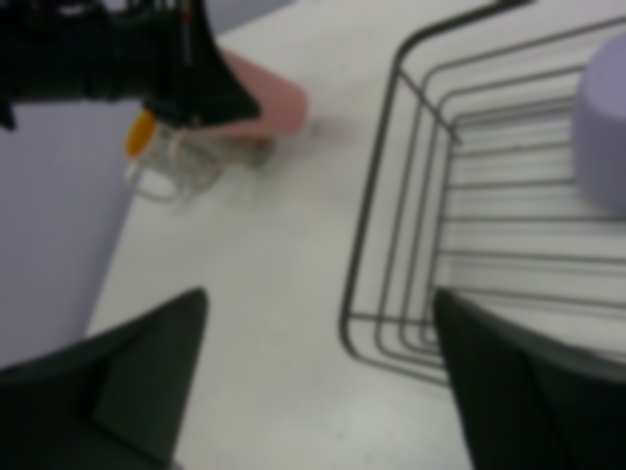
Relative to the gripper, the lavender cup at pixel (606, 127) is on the right.
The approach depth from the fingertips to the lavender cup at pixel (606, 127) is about 83 millimetres.
